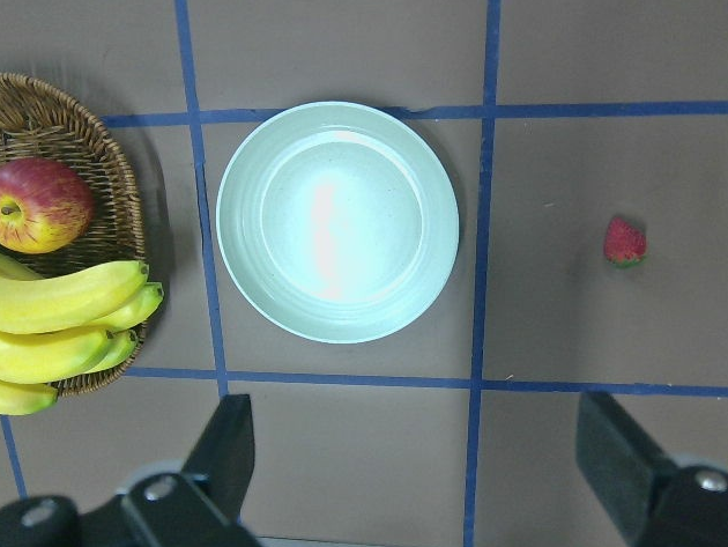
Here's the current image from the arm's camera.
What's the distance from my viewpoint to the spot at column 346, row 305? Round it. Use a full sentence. From the viewpoint of this photo, the spot at column 346, row 305 is 47 cm away.
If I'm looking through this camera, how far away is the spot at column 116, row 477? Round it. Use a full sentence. From where the picture was taken, the spot at column 116, row 477 is about 57 cm away.
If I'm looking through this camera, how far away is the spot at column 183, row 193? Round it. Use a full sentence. By my estimate, the spot at column 183, row 193 is 47 cm from the camera.
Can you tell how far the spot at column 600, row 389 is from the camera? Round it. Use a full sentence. The estimated depth of the spot at column 600, row 389 from the camera is 47 cm.
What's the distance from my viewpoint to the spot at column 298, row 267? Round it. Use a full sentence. The z-distance from the camera to the spot at column 298, row 267 is 47 cm.
